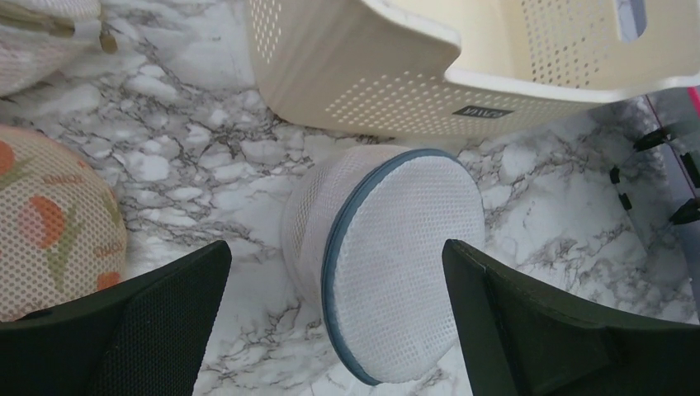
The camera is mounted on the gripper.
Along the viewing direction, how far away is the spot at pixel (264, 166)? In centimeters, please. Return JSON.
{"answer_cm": 32.5}
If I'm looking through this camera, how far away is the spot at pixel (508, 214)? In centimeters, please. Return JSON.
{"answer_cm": 45.3}
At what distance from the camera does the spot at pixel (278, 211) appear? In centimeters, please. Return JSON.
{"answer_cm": 32.5}
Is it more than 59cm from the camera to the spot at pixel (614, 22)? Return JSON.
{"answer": false}
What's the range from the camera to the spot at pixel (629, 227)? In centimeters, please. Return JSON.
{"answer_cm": 56.9}
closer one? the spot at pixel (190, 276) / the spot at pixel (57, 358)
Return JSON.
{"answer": "spot at pixel (57, 358)"}
